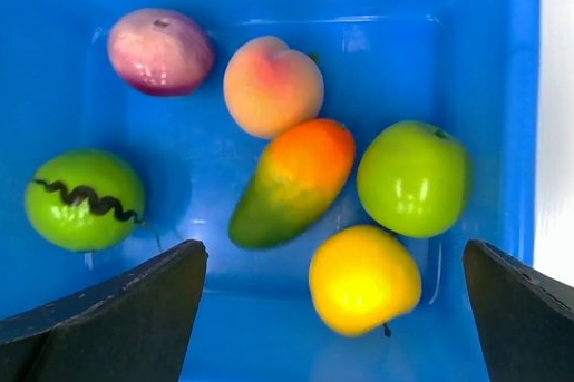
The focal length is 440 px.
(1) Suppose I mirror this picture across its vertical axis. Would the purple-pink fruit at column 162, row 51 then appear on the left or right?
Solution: Right.
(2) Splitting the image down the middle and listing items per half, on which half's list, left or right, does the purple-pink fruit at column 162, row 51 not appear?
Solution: Right.
